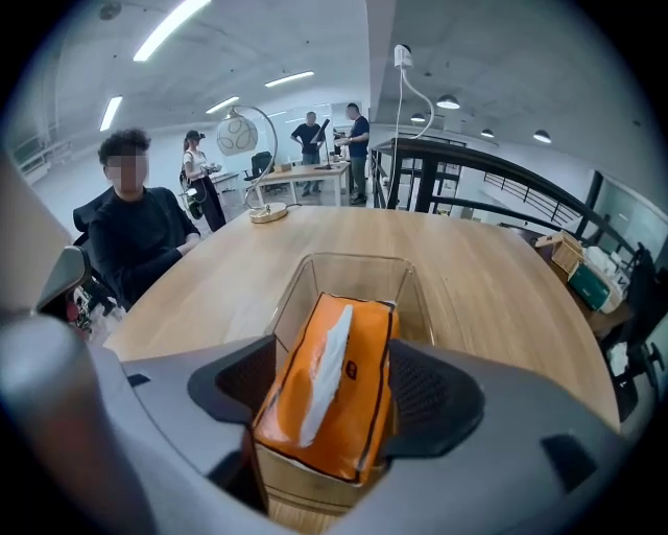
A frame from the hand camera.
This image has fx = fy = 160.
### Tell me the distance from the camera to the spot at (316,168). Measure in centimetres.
164.6 cm

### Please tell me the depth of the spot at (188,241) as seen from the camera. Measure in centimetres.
60.3 cm

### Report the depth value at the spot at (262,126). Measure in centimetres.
382.6 cm

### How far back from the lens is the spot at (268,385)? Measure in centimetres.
7.6 cm

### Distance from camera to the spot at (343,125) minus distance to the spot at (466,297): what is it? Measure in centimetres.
340.5 cm

